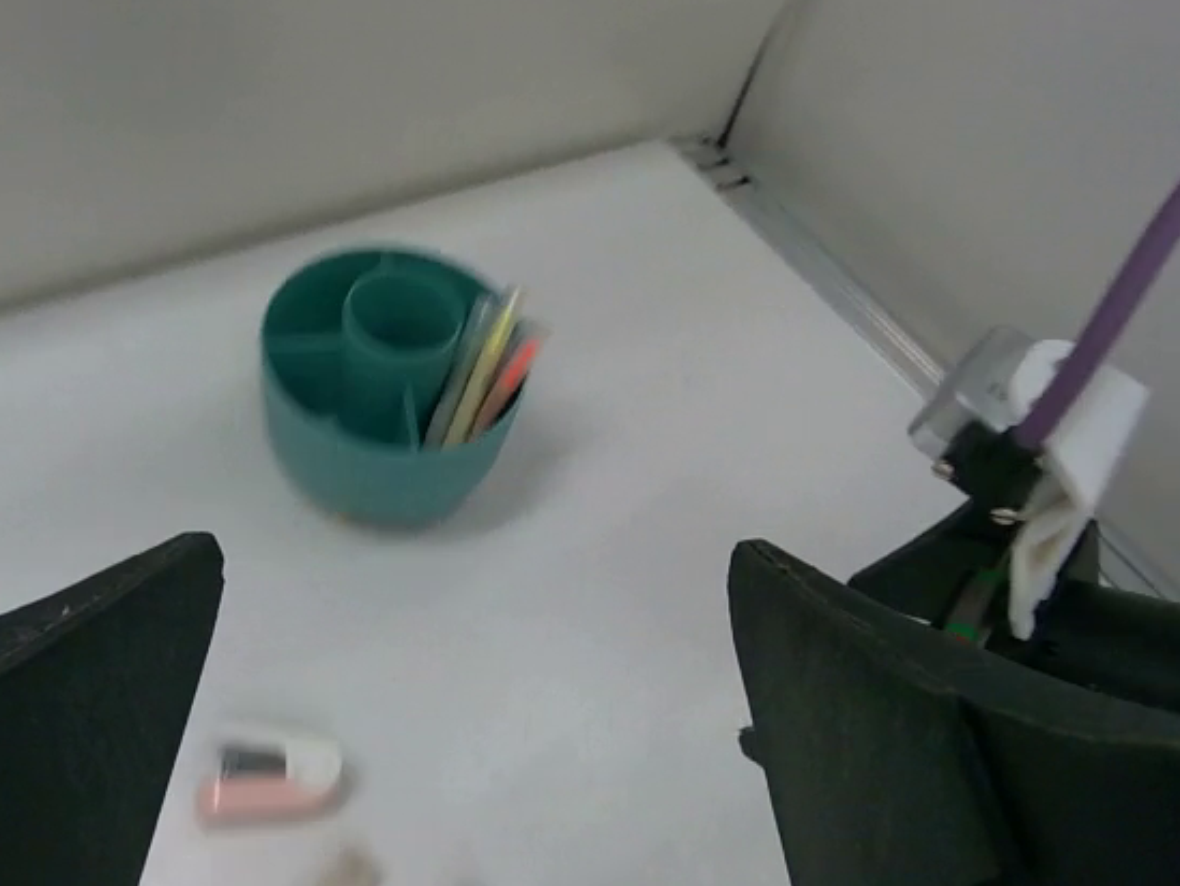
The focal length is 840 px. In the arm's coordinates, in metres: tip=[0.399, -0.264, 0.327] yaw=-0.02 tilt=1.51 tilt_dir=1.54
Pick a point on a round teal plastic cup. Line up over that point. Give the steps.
Round teal plastic cup: at (364, 323)
Going straight down, the gripper lands at: (337, 861)
Error right in the image ≈ -0.023 m, ignoring height (the point only appears right of the landing spot because of the viewpoint)
Error up in the image ≈ 0.262 m
Image right, in the arm's axes = (cos(yaw), sin(yaw)) = (cos(-0.02), sin(-0.02)) = (1.000, -0.020)
Image up, in the arm's axes = (-sin(yaw), cos(yaw)) = (0.020, 1.000)
Move = error right × image right + error up × image up = -0.023 × (1.000, -0.020) + 0.262 × (0.020, 1.000) = (-0.018, 0.262) m
Goal = tip + move = (0.399, -0.264) + (-0.018, 0.262) = (0.381, -0.002) m
Length of the move = √((-0.018)² + 0.262²) = 0.263 m
Lined up already (within 0.02 m)? 0.263 ≥ 0.02, so no
